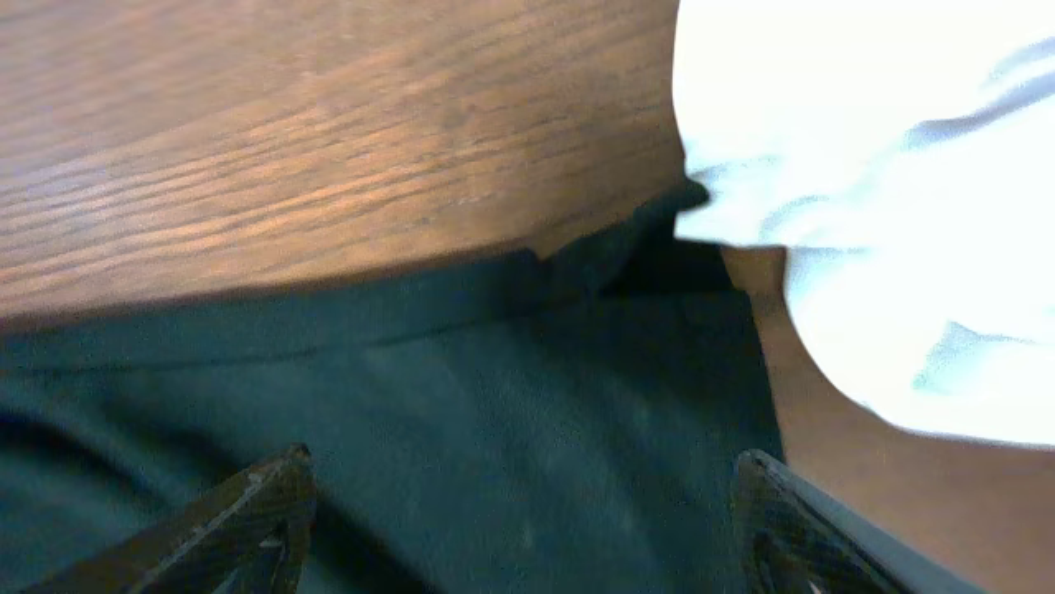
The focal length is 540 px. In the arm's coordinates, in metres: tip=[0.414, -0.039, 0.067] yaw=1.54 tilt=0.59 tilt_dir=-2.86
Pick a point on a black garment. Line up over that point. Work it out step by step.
Black garment: at (521, 396)
Going straight down, the gripper lands at: (569, 440)
Offset right in the image ≈ -0.015 m
Offset up in the image ≈ 0.013 m
Image right, in the arm's axes = (cos(yaw), sin(yaw)) = (cos(1.54), sin(1.54)) = (0.031, 1.000)
Image up, in the arm's axes = (-sin(yaw), cos(yaw)) = (-1.000, 0.031)
Move = offset right × image right + offset up × image up = -0.015 × (0.031, 1.000) + 0.013 × (-1.000, 0.031) = (-0.013, -0.015) m
Target = tip + move = (0.414, -0.039) + (-0.013, -0.015) = (0.401, -0.054) m
Length of the move = √((-0.013)² + (-0.015)²) = 0.01985 m
Lined up already (within 0.02 m)? 0.01985 < 0.02, so yes
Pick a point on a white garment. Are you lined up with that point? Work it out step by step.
White garment: at (866, 109)
Going straight down, the gripper lands at: (569, 440)
Offset right in the image ≈ 0.084 m
Offset up in the image ≈ 0.094 m
Image right, in the arm's axes = (cos(yaw), sin(yaw)) = (cos(1.54), sin(1.54)) = (0.031, 1.000)
Image up, in the arm's axes = (-sin(yaw), cos(yaw)) = (-1.000, 0.031)
Move = offset right × image right + offset up × image up = 0.084 × (0.031, 1.000) + 0.094 × (-1.000, 0.031) = (-0.091, 0.087) m
Target = tip + move = (0.414, -0.039) + (-0.091, 0.087) = (0.323, 0.048) m
Length of the move = √((-0.091)² + 0.087²) = 0.126 m
Lined up (within 0.02 m)? 0.126 ≥ 0.02, so no
